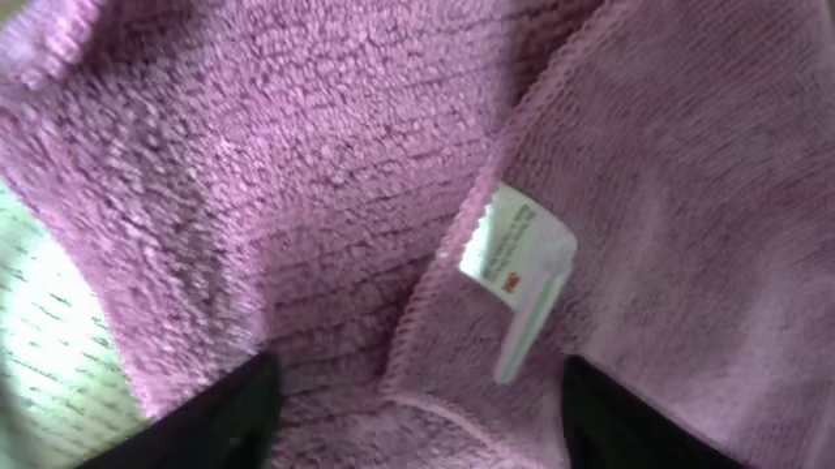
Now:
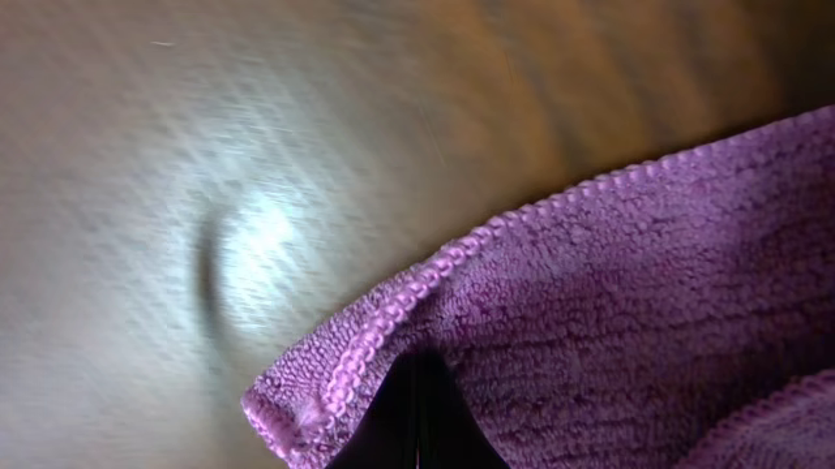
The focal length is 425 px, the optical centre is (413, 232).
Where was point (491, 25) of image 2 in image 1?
out of view
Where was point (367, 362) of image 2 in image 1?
out of view
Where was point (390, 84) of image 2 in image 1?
out of view
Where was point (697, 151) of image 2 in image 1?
out of view
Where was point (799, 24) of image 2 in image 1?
out of view
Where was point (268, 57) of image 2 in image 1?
out of view
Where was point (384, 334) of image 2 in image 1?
out of view
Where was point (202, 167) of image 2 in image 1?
out of view
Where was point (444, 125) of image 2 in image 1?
out of view
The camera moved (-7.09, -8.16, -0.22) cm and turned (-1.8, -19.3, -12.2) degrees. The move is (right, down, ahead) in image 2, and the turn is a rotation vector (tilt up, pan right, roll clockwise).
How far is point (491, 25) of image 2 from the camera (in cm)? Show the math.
In image 1: out of view, so can't triangulate
Depth by eye: about 7.8 cm
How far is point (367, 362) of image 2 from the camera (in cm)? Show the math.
In image 1: out of view, so can't triangulate
Depth by eye: about 9.4 cm
